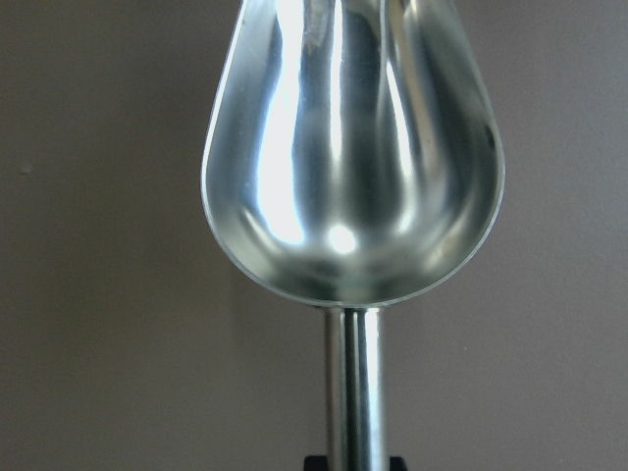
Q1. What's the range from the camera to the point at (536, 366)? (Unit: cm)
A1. 23 cm

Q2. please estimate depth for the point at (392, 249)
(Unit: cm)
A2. 17 cm

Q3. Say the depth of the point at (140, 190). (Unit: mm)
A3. 229 mm

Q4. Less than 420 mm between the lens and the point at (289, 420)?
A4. yes

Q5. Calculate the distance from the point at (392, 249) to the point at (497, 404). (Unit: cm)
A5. 12 cm

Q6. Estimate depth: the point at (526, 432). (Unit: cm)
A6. 23 cm

